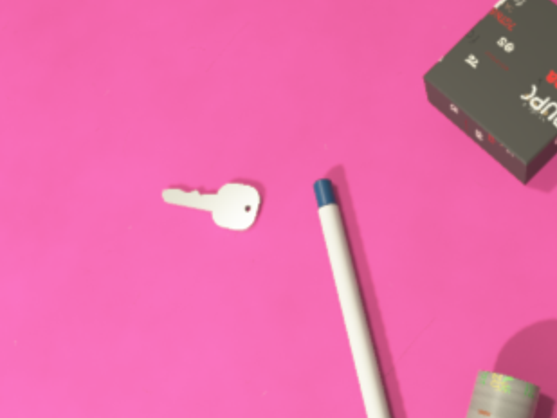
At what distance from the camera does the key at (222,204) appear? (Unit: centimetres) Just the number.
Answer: 34.8
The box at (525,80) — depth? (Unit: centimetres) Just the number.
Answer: 29.7
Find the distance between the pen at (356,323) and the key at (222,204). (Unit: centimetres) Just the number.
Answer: 9.2
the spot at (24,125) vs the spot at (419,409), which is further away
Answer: spot at (24,125)
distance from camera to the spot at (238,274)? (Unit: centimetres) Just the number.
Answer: 33.8
